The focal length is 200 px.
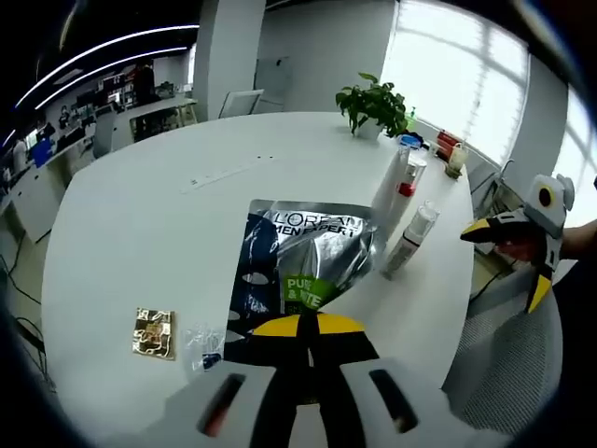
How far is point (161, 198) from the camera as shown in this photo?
0.35 metres

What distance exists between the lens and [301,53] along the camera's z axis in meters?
2.16

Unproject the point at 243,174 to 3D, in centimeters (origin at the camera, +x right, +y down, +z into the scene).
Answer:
(-14.2, -11.9, 45.4)

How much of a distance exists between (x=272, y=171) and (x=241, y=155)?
5.47 inches

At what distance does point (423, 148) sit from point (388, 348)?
4.463 feet

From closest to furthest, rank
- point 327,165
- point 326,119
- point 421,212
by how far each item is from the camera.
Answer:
point 421,212
point 327,165
point 326,119

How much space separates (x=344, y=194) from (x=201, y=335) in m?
0.39

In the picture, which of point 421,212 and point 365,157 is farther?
point 365,157

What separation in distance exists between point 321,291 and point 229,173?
1.378 ft

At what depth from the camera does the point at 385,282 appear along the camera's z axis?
0.27 metres

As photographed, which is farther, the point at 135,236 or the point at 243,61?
the point at 243,61

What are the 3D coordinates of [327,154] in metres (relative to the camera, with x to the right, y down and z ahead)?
(0.085, -0.228, 0.624)

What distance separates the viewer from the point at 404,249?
0.24 meters

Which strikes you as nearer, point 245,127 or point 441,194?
point 441,194

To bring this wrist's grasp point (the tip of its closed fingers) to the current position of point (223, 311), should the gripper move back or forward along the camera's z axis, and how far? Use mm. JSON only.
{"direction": "forward", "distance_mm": 86}

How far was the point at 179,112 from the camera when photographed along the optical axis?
2.26 metres

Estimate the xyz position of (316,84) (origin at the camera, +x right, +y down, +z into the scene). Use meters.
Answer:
(0.208, -2.002, 2.331)

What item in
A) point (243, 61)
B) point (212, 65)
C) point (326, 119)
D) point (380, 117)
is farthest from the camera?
point (243, 61)

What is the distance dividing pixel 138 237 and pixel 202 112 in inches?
107.37

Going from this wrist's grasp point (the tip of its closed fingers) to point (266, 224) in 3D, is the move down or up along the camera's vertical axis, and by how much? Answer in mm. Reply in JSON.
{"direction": "up", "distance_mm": 49}

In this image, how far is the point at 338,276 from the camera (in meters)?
0.12

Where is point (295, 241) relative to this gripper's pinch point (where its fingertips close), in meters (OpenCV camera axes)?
(-0.002, -0.039, 0.004)

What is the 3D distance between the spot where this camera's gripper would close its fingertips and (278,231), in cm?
4.8

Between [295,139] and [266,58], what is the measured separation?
3215mm

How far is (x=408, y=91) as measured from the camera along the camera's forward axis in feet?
5.55

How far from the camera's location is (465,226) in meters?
0.44

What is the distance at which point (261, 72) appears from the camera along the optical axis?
2738 millimetres
